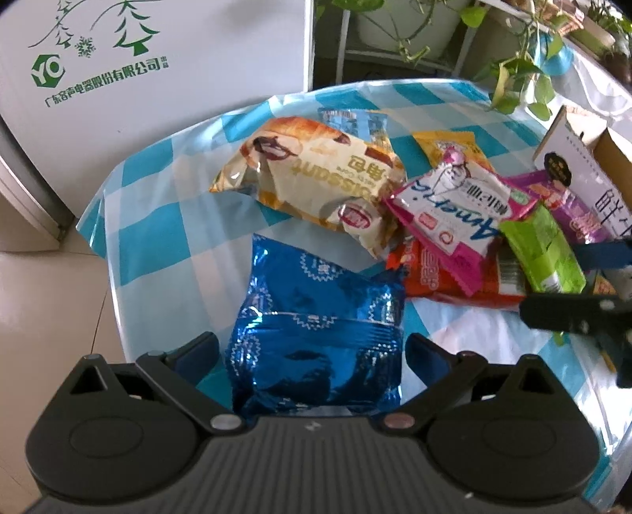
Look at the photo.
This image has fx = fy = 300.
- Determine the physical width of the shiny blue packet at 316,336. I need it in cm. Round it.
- 7cm
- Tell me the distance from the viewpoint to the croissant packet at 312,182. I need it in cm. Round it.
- 16cm
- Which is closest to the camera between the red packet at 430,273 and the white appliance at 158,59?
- the red packet
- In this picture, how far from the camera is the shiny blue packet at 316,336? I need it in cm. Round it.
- 11cm
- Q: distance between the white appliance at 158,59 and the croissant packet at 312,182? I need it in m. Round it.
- 0.25m
